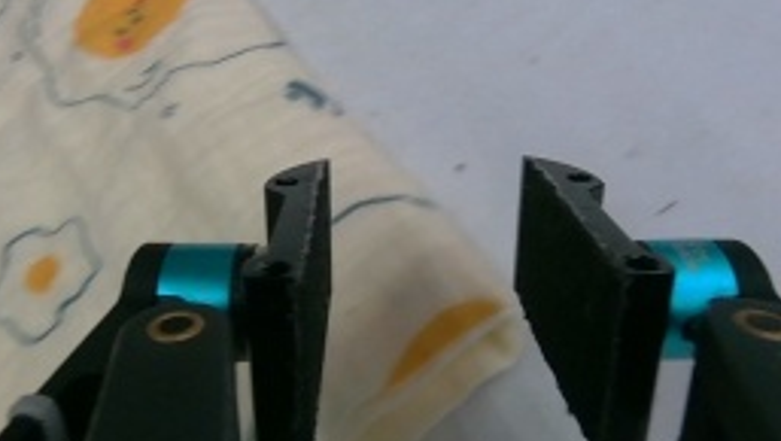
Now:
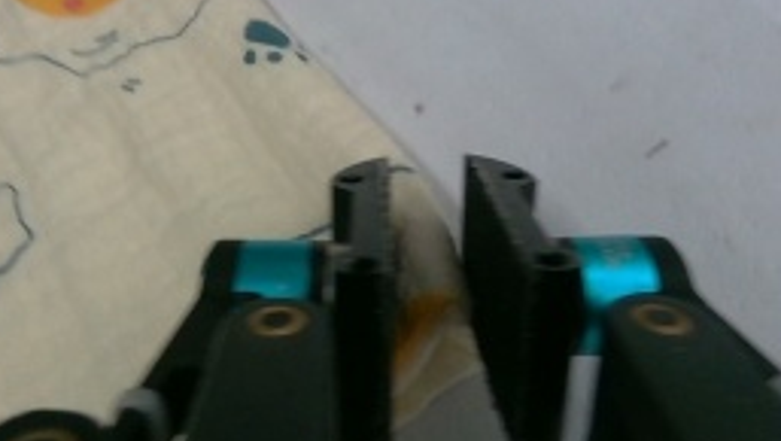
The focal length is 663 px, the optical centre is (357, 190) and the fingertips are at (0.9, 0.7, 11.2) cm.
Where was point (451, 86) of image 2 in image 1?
[488, 149]
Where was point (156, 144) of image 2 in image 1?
[195, 164]
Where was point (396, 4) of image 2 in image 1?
[435, 77]
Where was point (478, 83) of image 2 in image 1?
[513, 148]
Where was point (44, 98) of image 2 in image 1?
[102, 135]
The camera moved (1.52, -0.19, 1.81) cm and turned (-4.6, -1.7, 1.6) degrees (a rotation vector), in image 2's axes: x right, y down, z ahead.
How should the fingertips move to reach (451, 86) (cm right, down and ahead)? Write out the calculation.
Same point in image 1: (488, 149)
Lens distortion: small
Corrected for the turn = (488, 149) rotated by (4.6, 1.7, -1.6) degrees = (508, 91)
Disparity in x = 508 − 451 = 57 px
Pixels from centre = 508 − 357 = 151 px
Depth = (focal length × move right − pixels from centre × move ahead) ÷ disparity = (663 × 1.52 − 151 × 1.81) ÷ 57 = (1007.76 − 273.31) ÷ 57 = 734.45 ÷ 57 = 12.9 cm
Right of the camera = (x − centre x) × depth ÷ focal length = (451 − 357) × 12.9 ÷ 663 = 1.8 cm
Down from the camera = (y − centre y) × depth ÷ focal length = (86 − 190) × 12.9 ÷ 663 = -2.0 cm
From the fingertips = (right, down, depth) − fingertips = (1.8, -2.0, 12.9) − (0.9, 0.7, 11.2) = (0.9, -2.7, 1.7) cm
If I closed now, would that point be between the fingertips? no
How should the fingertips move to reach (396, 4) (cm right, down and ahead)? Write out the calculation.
Same point in image 1: (435, 77)
Lens distortion: small
Corrected for the turn = (435, 77) rotated by (4.6, 1.7, -1.6) degrees = (453, 18)
Disparity in x = 453 − 396 = 57 px
Pixels from centre = 453 − 357 = 96 px
Depth = (focal length × move right − pixels from centre × move ahead) ÷ disparity = (663 × 1.52 − 96 × 1.81) ÷ 57 = (1007.76 − 173.76) ÷ 57 = 834 ÷ 57 = 14.6 cm
Right of the camera = (x − centre x) × depth ÷ focal length = (396 − 357) × 14.6 ÷ 663 = 0.9 cm
Down from the camera = (y − centre y) × depth ÷ focal length = (4 − 190) × 14.6 ÷ 663 = -4.1 cm
From the fingertips = (right, down, depth) − fingertips = (0.9, -4.1, 14.6) − (0.9, 0.7, 11.2) = (0.0, -4.8, 3.4) cm
If I closed now, would that point be between the fingertips? no
